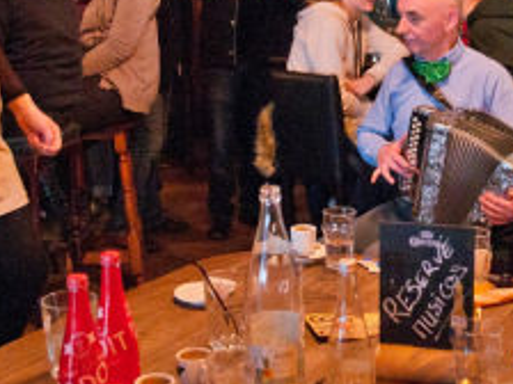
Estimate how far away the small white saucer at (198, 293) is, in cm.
203.5
